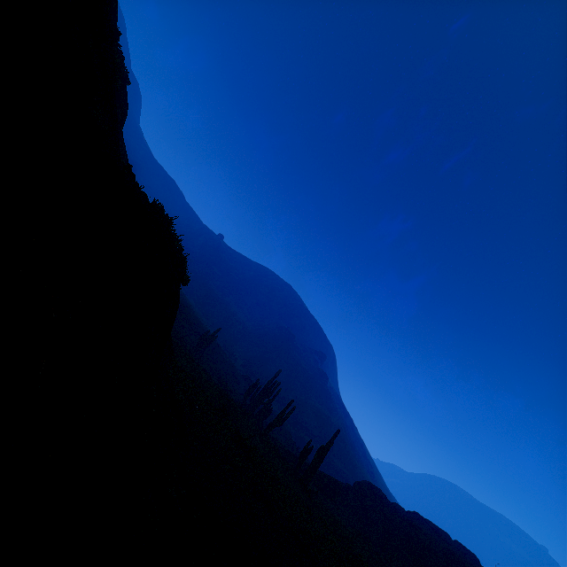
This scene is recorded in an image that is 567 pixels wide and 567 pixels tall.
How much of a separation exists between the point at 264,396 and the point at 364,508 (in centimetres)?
1302

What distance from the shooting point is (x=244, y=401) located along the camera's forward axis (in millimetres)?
30453

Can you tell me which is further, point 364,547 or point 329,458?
point 329,458

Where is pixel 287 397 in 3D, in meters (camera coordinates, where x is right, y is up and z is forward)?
(0.85, -24.17, 60.19)

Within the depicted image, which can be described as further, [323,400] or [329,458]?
[323,400]

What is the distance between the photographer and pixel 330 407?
69500 mm

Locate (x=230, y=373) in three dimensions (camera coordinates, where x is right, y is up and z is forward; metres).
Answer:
(-8.05, -13.74, 43.31)

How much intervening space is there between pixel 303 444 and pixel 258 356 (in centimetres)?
2187

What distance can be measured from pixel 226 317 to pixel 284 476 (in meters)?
57.8

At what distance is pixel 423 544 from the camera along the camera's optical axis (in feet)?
67.0

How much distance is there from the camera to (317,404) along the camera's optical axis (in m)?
65.3

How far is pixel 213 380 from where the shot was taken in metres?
26.7

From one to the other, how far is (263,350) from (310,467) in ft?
175

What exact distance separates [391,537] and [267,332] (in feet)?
195

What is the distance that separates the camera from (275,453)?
62.0 ft

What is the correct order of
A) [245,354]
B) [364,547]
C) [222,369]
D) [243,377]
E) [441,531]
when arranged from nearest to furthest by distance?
[364,547], [441,531], [222,369], [243,377], [245,354]

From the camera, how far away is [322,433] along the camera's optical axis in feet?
184

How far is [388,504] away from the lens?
25922 millimetres

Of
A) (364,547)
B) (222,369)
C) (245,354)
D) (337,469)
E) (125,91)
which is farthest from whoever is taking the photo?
(245,354)

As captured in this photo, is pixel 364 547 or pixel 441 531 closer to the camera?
pixel 364 547

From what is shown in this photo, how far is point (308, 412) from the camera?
58.9 m

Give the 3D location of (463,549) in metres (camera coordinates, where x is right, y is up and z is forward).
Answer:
(15.07, -22.26, 23.70)

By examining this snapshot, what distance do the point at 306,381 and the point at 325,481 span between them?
46303 mm
